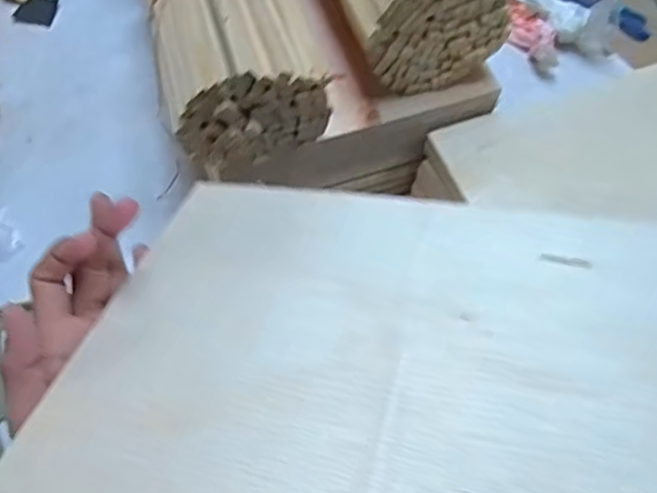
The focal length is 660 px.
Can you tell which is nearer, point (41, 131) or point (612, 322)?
point (612, 322)

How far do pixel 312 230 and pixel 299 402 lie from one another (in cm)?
12.8

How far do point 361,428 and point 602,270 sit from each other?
16.6 centimetres

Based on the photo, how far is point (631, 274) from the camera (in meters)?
0.368

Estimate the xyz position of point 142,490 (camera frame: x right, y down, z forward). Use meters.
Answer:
(-0.074, 0.098, 0.253)

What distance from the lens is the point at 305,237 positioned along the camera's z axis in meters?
0.392

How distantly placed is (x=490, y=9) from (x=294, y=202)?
0.347 metres

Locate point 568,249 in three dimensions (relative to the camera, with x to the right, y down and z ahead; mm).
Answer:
(129, 2, 387)

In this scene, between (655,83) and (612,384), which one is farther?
(655,83)

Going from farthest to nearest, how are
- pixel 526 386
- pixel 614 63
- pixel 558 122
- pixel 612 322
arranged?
pixel 614 63
pixel 558 122
pixel 612 322
pixel 526 386

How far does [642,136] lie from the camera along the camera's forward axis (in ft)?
2.332

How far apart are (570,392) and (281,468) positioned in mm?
128

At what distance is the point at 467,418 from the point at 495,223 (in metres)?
0.154

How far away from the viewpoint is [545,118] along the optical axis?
744 millimetres

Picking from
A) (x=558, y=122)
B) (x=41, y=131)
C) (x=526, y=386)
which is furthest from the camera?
(x=41, y=131)

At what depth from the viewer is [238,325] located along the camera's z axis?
0.333 meters

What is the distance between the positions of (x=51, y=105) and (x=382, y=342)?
0.709m

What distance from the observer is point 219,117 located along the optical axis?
0.585m

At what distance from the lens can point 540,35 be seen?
906mm

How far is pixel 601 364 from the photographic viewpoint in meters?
0.313

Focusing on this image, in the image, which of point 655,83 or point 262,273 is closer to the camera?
point 262,273

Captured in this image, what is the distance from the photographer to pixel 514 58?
0.929 meters

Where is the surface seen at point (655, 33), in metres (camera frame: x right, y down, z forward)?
(0.421, -0.278, 0.950)
